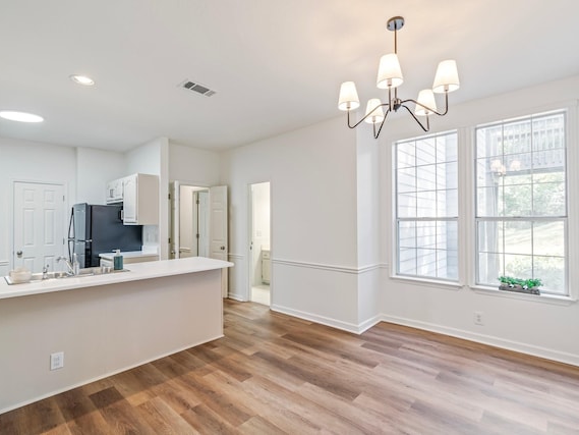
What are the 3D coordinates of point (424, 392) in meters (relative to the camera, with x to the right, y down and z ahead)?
(1.10, 1.41, 2.41)

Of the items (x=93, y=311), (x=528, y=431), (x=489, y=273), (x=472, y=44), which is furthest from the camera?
(x=489, y=273)

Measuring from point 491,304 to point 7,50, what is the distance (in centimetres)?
501

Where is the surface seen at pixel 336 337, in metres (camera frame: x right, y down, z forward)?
(0.56, 1.43, 3.58)

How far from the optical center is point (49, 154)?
5299 millimetres

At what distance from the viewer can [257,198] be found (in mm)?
6425

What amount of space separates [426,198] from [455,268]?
3.06 ft

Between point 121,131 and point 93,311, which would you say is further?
point 121,131

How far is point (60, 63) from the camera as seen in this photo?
8.64 feet

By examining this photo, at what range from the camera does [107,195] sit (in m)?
5.62

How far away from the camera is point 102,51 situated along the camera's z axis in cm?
244

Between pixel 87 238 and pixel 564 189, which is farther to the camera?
pixel 87 238

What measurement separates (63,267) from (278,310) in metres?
3.90

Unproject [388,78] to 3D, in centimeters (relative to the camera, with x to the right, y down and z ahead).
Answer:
(61, -84, 183)

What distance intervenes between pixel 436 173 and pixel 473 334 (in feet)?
6.36

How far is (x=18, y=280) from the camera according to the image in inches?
97.1

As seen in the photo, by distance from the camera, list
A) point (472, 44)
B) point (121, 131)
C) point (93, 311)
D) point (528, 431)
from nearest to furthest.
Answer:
point (528, 431) < point (472, 44) < point (93, 311) < point (121, 131)

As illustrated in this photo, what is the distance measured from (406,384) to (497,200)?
222cm

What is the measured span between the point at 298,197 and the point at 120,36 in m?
2.74

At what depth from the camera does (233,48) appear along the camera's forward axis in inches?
93.7

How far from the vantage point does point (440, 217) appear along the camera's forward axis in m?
3.72

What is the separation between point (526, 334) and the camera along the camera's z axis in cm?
302
